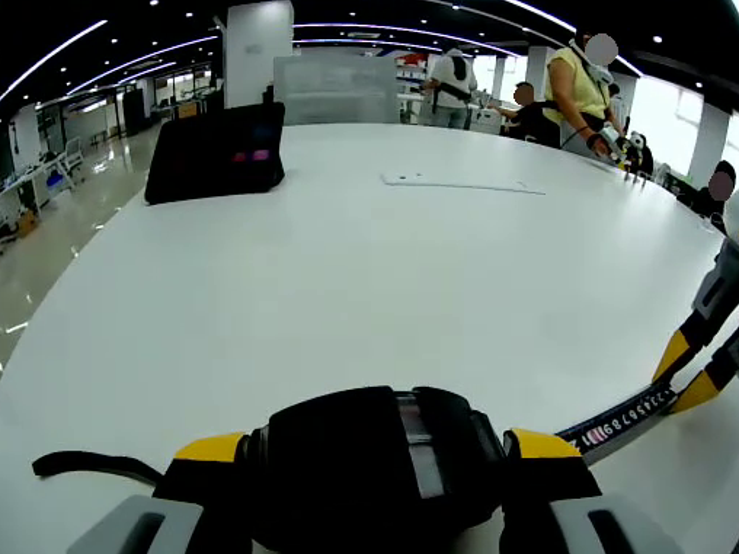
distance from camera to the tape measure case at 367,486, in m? 0.057
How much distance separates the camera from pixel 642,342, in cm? 20.1
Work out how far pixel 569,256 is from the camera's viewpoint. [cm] 31.5
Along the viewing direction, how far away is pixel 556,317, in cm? 22.9
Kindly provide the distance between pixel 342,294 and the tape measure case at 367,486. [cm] 18.7
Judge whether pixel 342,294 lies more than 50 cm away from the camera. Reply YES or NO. NO
